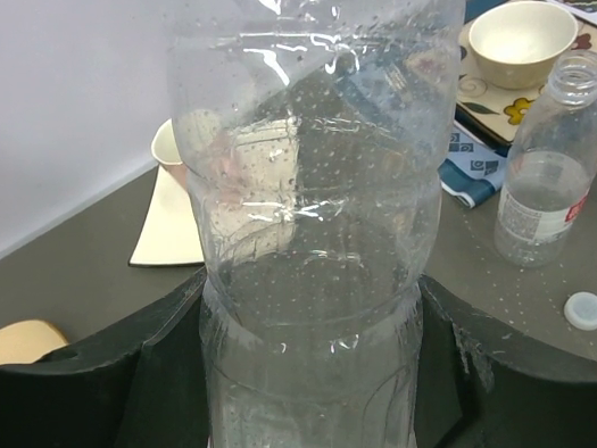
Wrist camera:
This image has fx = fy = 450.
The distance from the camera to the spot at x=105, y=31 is 559 millimeters.
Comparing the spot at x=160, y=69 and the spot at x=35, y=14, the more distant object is the spot at x=160, y=69.
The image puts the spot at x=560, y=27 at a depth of 506 millimeters.
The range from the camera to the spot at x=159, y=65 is 619 millimeters.
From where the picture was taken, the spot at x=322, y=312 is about 95 millimeters away.
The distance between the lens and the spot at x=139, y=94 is 634 millimeters.
